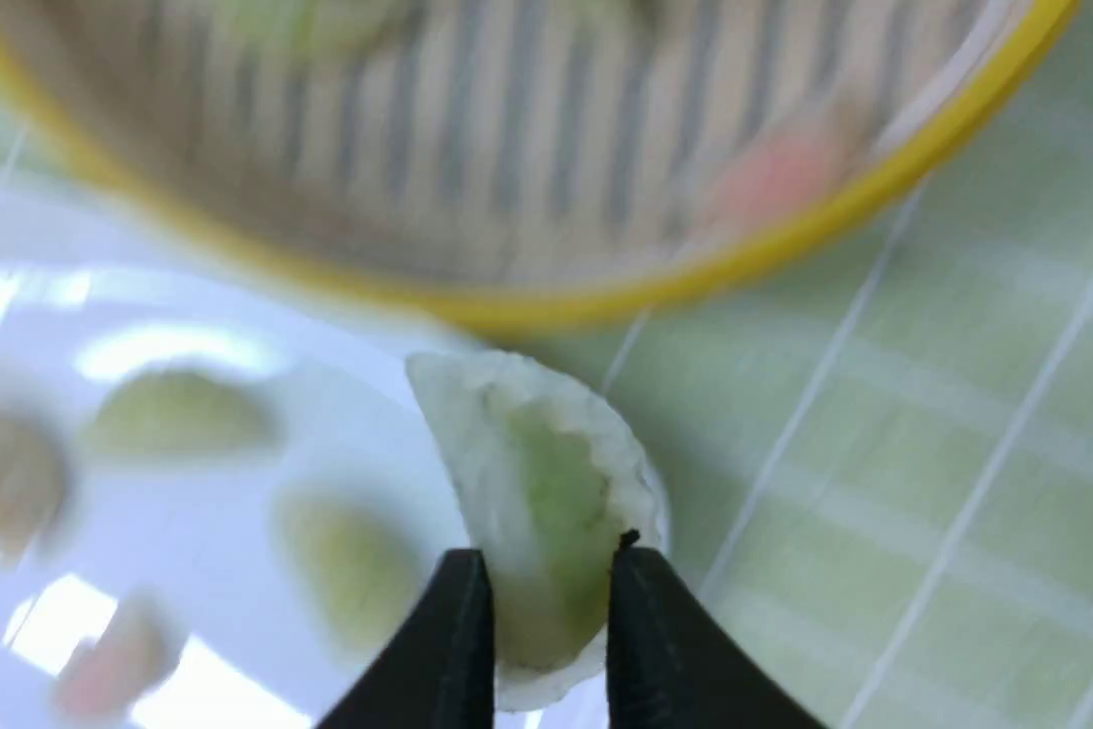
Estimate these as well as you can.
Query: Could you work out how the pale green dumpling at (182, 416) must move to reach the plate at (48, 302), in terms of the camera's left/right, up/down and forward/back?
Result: left 1.5 inches, then up 1.2 inches, then forward 0.2 inches
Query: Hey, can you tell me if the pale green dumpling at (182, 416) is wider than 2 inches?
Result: no
